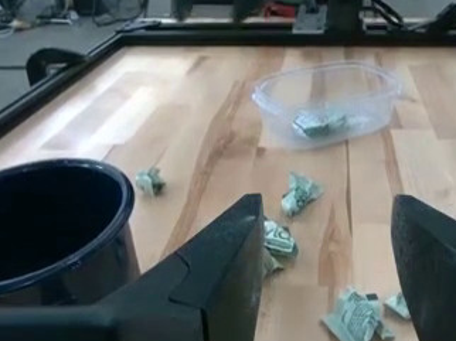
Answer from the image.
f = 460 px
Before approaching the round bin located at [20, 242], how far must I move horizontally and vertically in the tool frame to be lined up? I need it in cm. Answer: 16.9 centimeters to the left, then 9.7 centimeters down
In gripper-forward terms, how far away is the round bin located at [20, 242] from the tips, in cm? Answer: 13.5 centimeters
